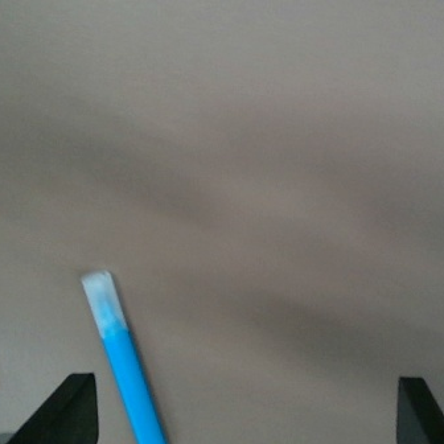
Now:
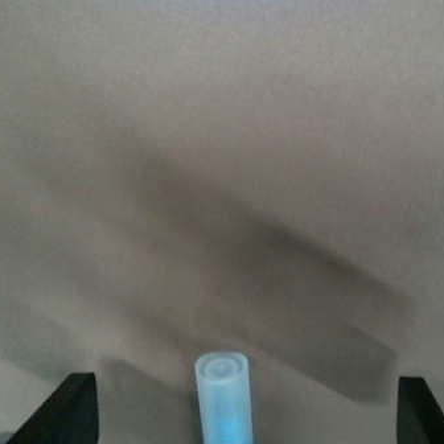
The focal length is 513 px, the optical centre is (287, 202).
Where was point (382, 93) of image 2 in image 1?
[139, 124]
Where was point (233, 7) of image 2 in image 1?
[59, 94]
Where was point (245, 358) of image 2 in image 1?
[110, 272]
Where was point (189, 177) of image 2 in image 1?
[59, 179]
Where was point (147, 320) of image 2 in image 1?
[55, 258]
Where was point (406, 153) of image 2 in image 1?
[159, 152]
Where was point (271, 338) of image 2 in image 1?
[120, 259]
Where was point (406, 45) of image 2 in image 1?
[143, 100]
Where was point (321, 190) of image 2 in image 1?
[124, 177]
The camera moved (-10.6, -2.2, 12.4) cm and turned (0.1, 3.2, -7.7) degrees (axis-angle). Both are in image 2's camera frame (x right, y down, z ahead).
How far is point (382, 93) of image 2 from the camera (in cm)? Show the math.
Match in image 1: (139, 124)
Lens distortion: small
Without the rotation = (139, 124) rotated by (-0.1, -3.2, 7.7) degrees = (120, 102)
Parallax in x = 120 - 382 = -262 px
Pixels from centre = 120 - 287 = -167 px
Depth = (focal length · move right - pixels from centre · move ahead) / parallax = (513 · (-10.6) - (-167) · 12.4) / (-262) = (-5437.8 - (-2070.8)) / (-262) = -3367 / (-262) = 12.9 cm
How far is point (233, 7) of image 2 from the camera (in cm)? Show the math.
Match in image 1: (59, 94)
Lens distortion: small
Without the rotation = (59, 94) rotated by (-0.1, -3.2, 7.7) degrees = (41, 60)
Parallax in x = 41 - 233 = -192 px
Pixels from centre = 41 - 287 = -246 px
Depth = (focal length · move right - pixels from centre · move ahead) / parallax = (513 · (-10.6) - (-246) · 12.4) / (-192) = (-5437.8 - (-3050.4)) / (-192) = -2387.4 / (-192) = 12.4 cm
